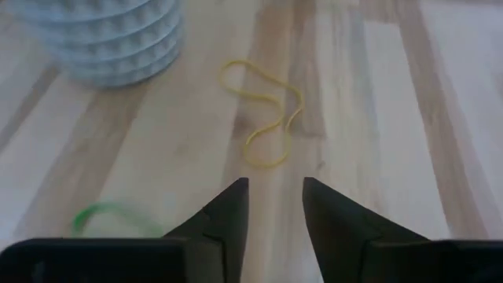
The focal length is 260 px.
<question>what sideways move puts the gripper in line with the patterned white pot located at (112, 38)?</question>
<answer>4.7 inches to the left</answer>
<question>Does the robot need to move its hand up or down, as its camera sees things, to point at the patterned white pot located at (112, 38)?</question>
<answer>Up</answer>
<question>Tell me the along-axis distance from the gripper's tips to the patterned white pot located at (112, 38).</question>
<answer>4.6 inches</answer>
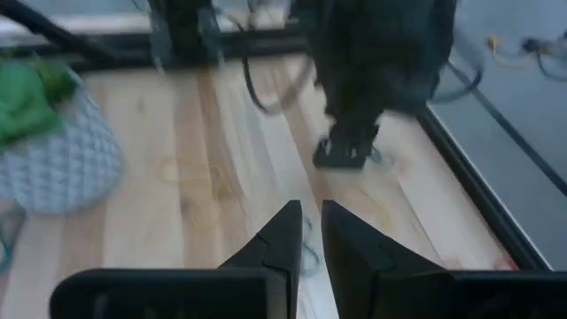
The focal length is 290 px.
<question>what sideways move puts the gripper in line with the patterned white pot located at (59, 165)?</question>
<answer>9.5 inches to the left</answer>
<question>Tell me the along-axis distance from the gripper's tips to the patterned white pot located at (59, 165).</question>
<answer>6.9 inches</answer>
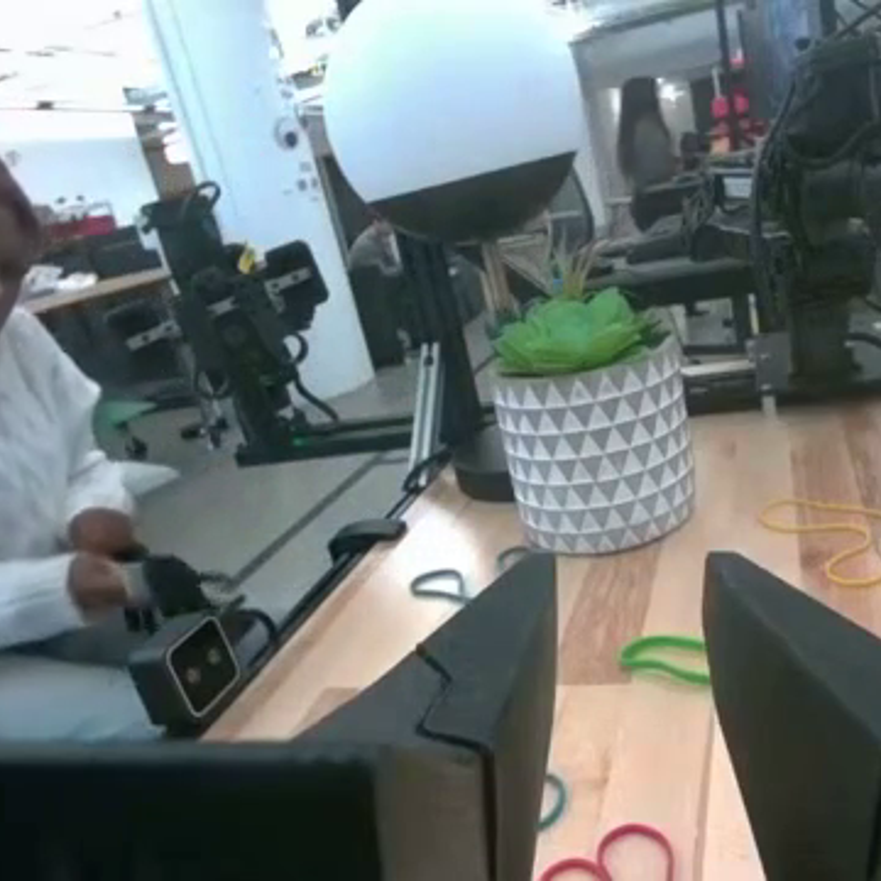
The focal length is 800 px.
<question>Tell me the along-axis distance from the gripper's tips to the patterned white pot located at (593, 424).</question>
<answer>15.0 inches</answer>
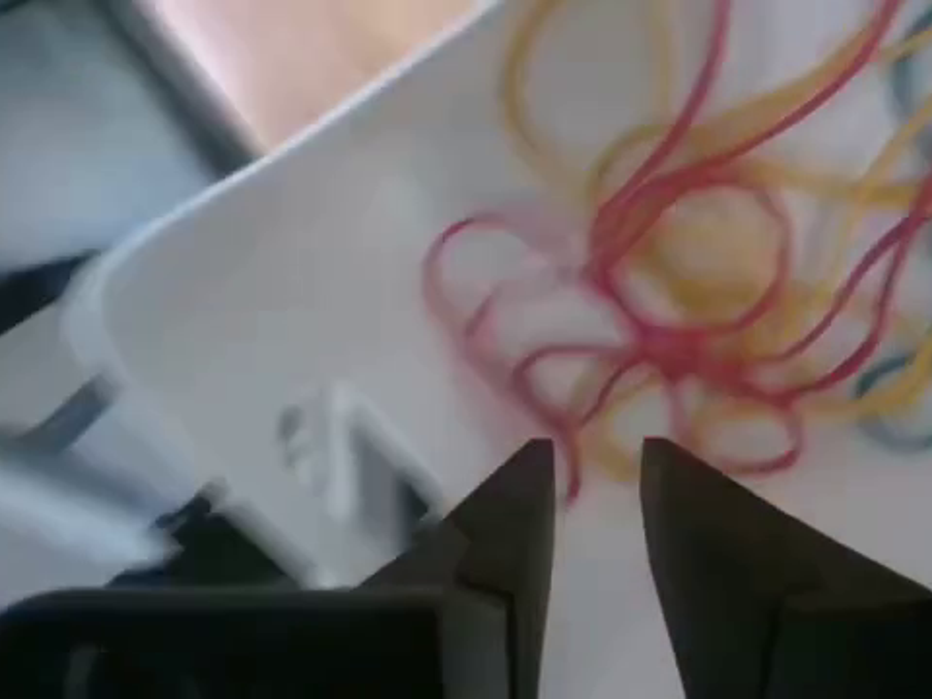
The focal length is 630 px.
<question>Tell me the along-axis distance from the gripper's tips to the shallow white plastic bin located at (249, 317).</question>
<answer>0.7 inches</answer>
